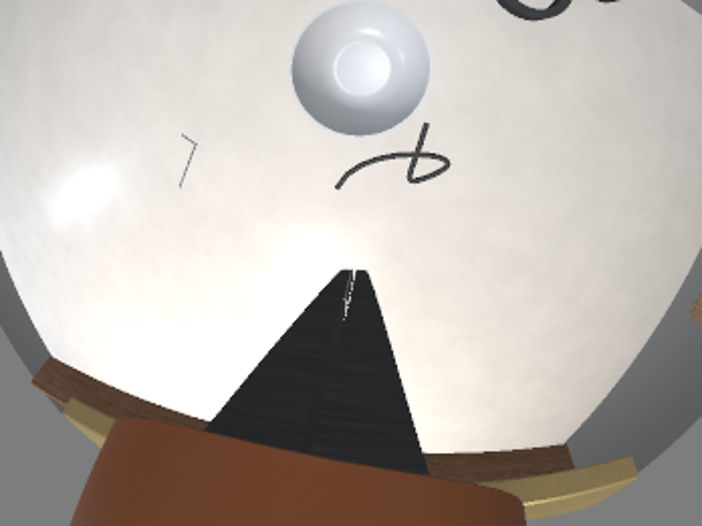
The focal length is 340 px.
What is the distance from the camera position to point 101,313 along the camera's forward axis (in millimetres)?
637

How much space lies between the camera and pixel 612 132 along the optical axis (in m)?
0.325

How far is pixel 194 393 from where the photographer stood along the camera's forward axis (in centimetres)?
74.0

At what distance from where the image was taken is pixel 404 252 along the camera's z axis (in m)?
0.459

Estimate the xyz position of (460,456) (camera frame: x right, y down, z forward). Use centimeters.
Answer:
(26.7, 51.8, 76.8)

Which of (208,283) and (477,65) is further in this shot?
(208,283)

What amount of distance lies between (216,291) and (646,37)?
0.742m

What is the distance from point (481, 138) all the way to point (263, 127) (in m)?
0.265

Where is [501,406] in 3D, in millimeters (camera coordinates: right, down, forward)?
(312, 320, 646)

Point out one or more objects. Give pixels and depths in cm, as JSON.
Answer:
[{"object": "bowl", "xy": [360, 69], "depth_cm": 33.4}]

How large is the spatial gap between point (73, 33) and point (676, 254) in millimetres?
1082

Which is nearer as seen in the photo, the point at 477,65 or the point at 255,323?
the point at 477,65

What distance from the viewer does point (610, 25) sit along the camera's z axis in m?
0.250

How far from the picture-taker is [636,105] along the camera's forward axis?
0.975 ft

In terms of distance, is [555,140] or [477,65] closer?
[477,65]

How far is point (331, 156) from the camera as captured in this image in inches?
15.65

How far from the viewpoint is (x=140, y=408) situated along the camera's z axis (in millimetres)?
794

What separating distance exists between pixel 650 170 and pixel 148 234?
2.575 ft
